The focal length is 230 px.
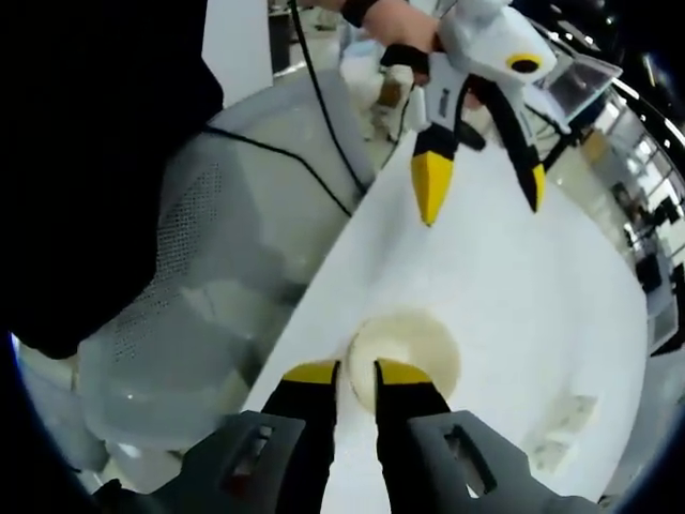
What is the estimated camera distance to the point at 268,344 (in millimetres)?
243

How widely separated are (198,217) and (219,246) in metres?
0.04

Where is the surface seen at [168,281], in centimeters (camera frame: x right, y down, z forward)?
(-16.2, 1.8, 15.0)

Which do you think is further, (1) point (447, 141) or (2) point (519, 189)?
(2) point (519, 189)

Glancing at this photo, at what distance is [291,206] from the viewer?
23.5 cm

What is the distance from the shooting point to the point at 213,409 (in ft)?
0.61

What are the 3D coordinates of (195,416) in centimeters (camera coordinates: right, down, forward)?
(-18.5, 18.1, 16.9)

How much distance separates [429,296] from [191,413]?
320mm

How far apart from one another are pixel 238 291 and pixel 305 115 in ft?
0.65

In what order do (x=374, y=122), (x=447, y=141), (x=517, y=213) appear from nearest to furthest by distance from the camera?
(x=447, y=141), (x=517, y=213), (x=374, y=122)

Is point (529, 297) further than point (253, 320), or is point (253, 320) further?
point (529, 297)

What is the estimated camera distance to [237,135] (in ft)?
0.53

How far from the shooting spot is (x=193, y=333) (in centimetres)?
17.5

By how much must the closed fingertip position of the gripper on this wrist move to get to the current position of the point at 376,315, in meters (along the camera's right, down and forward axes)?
(0.012, 0.003, 0.111)

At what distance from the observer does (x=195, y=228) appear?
161 mm

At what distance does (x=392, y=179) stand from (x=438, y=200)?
8.00 inches

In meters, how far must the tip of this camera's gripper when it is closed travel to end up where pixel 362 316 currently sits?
0.11

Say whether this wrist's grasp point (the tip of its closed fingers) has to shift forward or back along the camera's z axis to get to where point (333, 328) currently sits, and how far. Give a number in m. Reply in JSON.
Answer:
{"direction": "forward", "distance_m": 0.102}

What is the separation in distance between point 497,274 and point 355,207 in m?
0.22

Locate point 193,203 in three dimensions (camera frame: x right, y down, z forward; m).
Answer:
(-0.136, -0.048, 0.153)

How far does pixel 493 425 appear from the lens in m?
0.19

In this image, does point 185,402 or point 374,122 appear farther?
point 374,122

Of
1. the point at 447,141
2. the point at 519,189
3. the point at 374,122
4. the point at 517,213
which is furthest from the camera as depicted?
the point at 374,122

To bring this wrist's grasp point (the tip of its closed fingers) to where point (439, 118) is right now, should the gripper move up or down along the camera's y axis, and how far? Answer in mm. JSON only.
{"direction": "up", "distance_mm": 145}

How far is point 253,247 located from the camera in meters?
0.21

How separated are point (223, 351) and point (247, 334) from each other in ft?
0.12

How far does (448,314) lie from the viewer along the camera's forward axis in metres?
0.24
